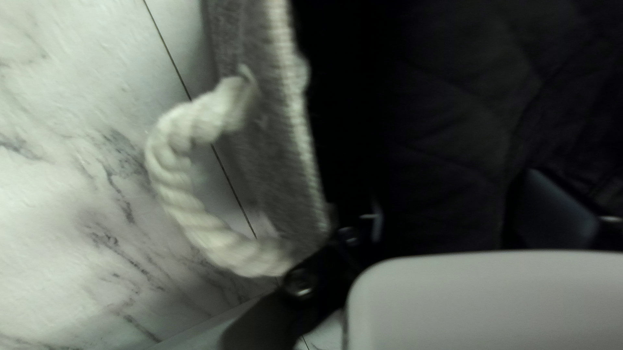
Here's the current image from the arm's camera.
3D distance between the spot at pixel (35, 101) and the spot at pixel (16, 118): 13mm
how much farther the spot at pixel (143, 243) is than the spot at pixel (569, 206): 104mm
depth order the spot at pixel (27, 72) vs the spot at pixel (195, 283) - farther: The spot at pixel (195, 283)
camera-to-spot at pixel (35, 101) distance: 167mm
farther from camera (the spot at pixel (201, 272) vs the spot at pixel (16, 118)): The spot at pixel (201, 272)
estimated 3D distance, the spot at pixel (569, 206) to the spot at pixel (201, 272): 226mm
